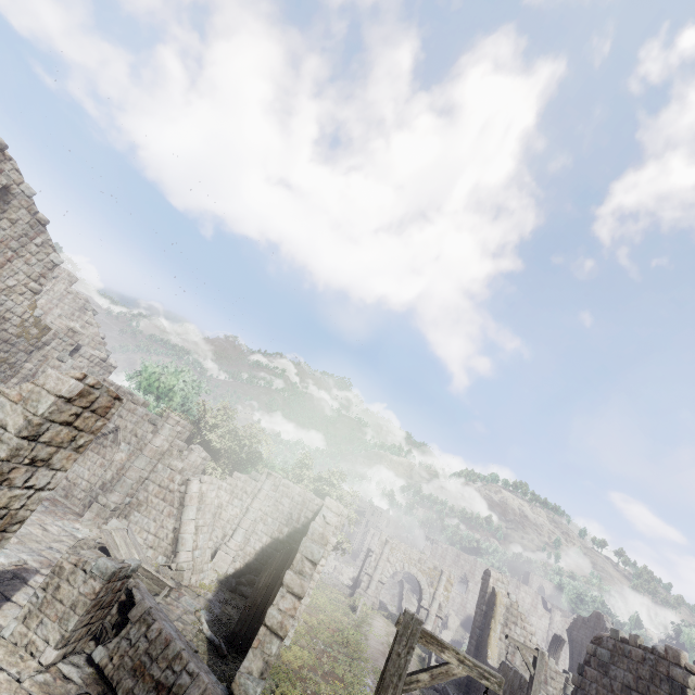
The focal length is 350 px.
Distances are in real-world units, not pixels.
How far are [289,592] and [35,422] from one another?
27.6ft

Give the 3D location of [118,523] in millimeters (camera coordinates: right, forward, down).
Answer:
(-11070, 16828, 8546)

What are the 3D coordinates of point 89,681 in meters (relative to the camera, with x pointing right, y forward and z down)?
(-5.85, 7.88, 7.57)

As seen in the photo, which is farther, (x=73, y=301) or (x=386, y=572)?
(x=386, y=572)

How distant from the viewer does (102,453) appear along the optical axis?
1883 centimetres

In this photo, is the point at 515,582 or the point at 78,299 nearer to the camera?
the point at 78,299

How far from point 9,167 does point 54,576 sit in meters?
17.8

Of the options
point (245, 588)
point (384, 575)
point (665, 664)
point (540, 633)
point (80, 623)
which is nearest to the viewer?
point (80, 623)

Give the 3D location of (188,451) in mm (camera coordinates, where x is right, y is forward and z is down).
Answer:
(-10666, 23297, 6953)

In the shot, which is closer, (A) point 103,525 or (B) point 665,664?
(B) point 665,664

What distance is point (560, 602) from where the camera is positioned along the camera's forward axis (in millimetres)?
76625

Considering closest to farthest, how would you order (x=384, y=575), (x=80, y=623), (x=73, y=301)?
(x=80, y=623), (x=73, y=301), (x=384, y=575)

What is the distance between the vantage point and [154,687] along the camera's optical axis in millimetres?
7805

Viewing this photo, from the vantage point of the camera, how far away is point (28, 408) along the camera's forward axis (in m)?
5.01

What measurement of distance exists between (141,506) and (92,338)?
15.9 m

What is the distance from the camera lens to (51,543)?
509 inches

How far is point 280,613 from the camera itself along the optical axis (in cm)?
973

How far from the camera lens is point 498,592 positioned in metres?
23.8

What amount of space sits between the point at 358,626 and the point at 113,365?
25.7 metres

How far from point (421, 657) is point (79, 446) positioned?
93.4ft

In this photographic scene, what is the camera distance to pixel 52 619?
25.9ft

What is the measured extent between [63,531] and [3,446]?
13.5 m

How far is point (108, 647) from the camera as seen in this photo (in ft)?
27.1
